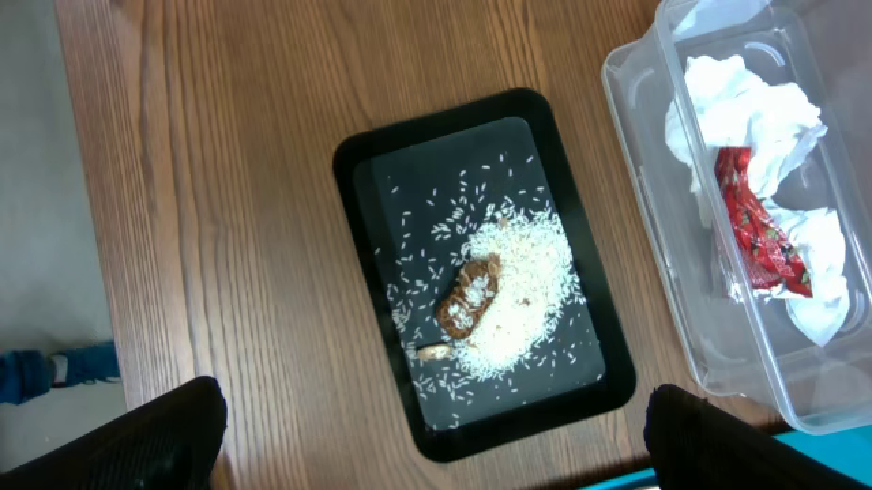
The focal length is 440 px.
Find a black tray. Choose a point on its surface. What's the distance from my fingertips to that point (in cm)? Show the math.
Where the fingertips would meet: at (433, 403), depth ≈ 9.5 cm
Black tray: at (406, 158), depth ≈ 39.6 cm
Ahead = object depth − fingertip depth = 39.6 − 9.5 = 30.1 cm
Right of the fingertips ≈ -2.7 cm
Down from the fingertips ≈ -11.3 cm
Distance = √(ahead² + right² + down²) = √(30.1² + (-2.7)² + (-11.3)²) = 32.3 cm
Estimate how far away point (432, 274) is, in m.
0.391
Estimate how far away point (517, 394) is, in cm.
38.8
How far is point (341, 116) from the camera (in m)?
0.400
